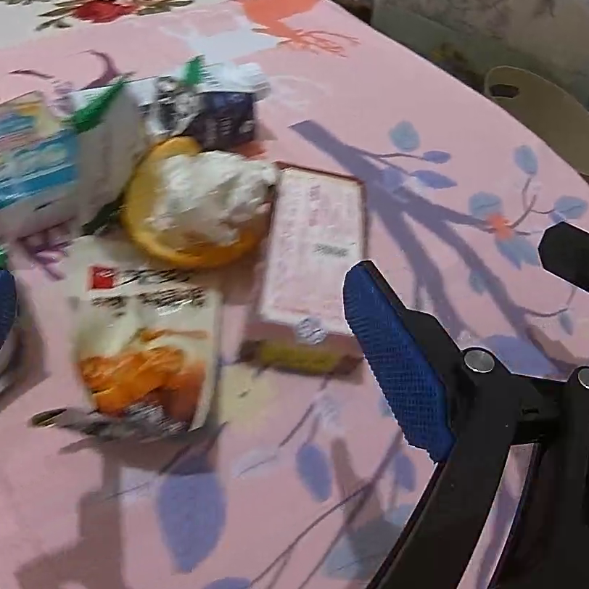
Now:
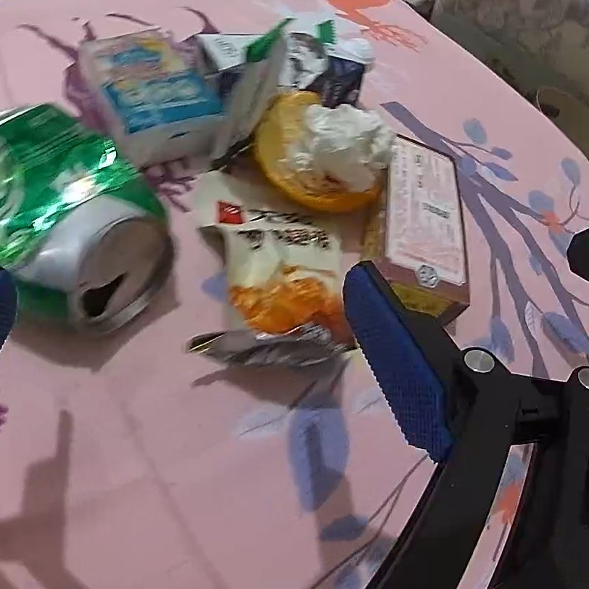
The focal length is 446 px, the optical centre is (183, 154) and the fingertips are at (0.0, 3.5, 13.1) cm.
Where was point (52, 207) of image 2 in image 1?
out of view
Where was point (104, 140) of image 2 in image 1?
out of view
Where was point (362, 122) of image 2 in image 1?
[216, 173]
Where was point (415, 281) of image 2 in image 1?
[294, 338]
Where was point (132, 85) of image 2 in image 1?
[1, 158]
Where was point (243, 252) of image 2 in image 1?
[103, 321]
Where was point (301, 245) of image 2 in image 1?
[172, 306]
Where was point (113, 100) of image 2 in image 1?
out of view
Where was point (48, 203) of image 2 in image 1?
out of view
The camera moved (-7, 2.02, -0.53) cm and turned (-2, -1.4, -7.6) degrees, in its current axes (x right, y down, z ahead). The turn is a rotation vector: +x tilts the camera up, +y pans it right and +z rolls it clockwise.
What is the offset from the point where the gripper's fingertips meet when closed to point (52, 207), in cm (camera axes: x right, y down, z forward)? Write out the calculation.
Same point in image 1: out of view, so can't triangulate
Depth by eye ~ 16.4 cm
Right of the camera ~ -5.0 cm
Down from the camera ~ 2.0 cm
Offset = (right, down, depth) - fingertips = (-5.0, 2.0, 16.4) - (0.0, 3.5, 13.1) = (-5.0, -1.5, 3.3) cm
If I closed now, would that point be between the fingertips? no
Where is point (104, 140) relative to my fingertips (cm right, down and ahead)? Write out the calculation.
Same point in image 1: out of view, so can't triangulate
Depth by eye ~ 21.7 cm
Right of the camera = (x - centre x) * depth / focal length = (104 - 183) * 21.7 / 446 = -3.8 cm
Down from the camera = (y - centre y) * depth / focal length = (140 - 154) * 21.7 / 446 = -0.7 cm
Offset = (right, down, depth) - fingertips = (-3.8, -0.7, 21.7) - (0.0, 3.5, 13.1) = (-3.8, -4.2, 8.6) cm
If I closed now, would that point be between the fingertips? no
